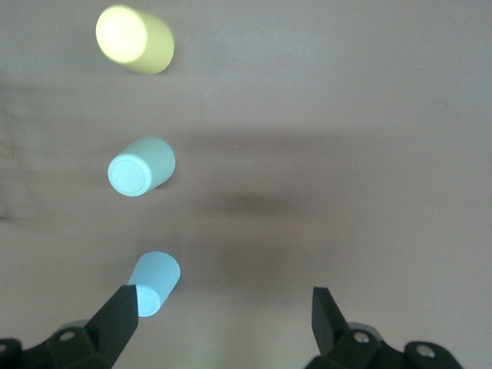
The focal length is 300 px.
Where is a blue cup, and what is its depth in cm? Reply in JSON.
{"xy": [154, 282], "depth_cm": 43.8}
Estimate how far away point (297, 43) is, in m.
0.40
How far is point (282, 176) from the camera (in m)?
0.45
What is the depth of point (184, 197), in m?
0.47
